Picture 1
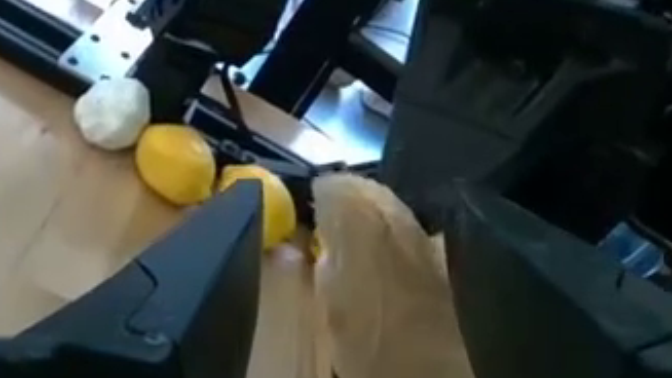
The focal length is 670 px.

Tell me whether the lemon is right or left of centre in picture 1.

Left.

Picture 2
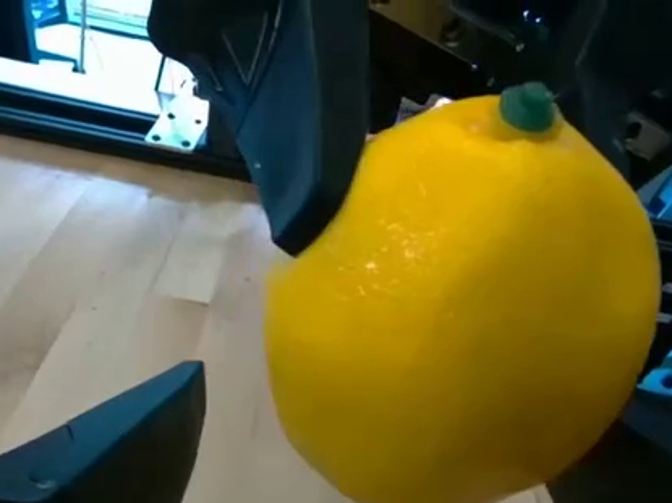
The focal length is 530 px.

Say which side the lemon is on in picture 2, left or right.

Right.

